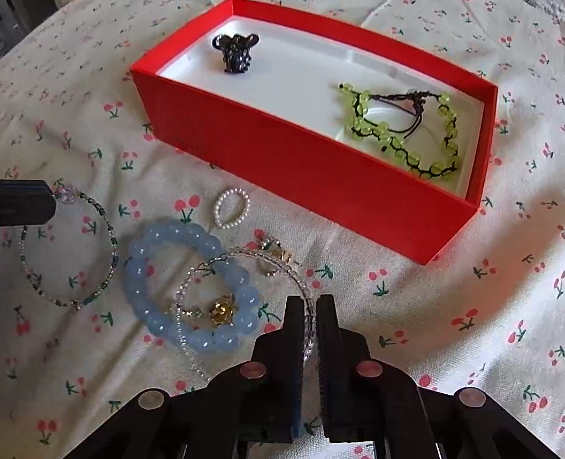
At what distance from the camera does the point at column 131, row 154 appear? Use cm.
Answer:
It's 18.4 centimetres away.
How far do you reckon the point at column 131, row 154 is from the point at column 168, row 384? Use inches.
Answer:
About 5.2 inches, straight-line.
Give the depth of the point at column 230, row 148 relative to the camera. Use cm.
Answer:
Looks like 16.1 centimetres.
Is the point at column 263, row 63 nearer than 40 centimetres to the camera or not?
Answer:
yes
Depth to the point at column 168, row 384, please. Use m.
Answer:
Close to 0.135 metres.
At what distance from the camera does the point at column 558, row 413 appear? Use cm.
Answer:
About 10.8 centimetres.
